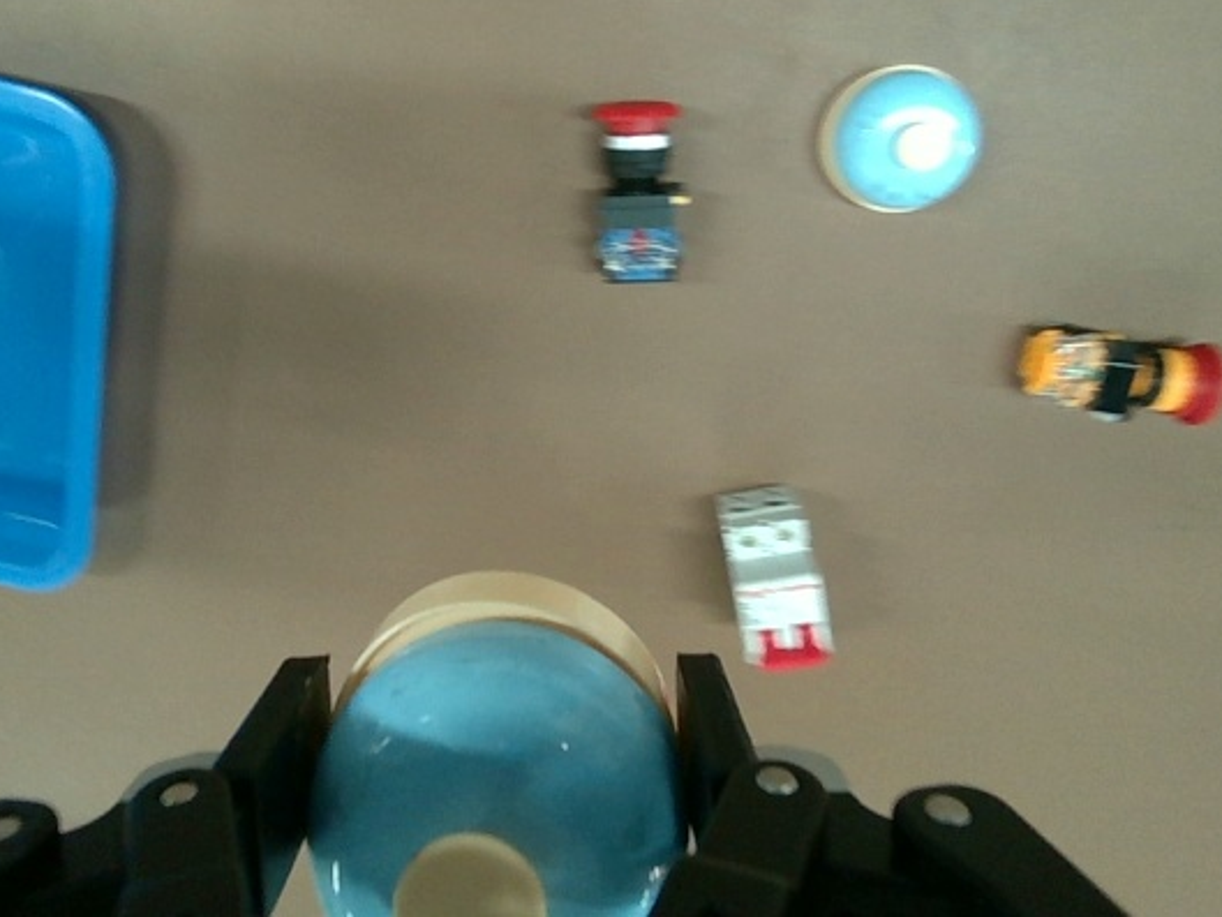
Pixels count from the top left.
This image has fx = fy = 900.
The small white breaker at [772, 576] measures 4.0 centimetres across.
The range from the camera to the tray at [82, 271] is 41.9 centimetres.
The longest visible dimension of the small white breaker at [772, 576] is 8.6 centimetres.
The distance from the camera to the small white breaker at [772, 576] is 41.1 centimetres.
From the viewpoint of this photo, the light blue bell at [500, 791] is 12.3 centimetres away.
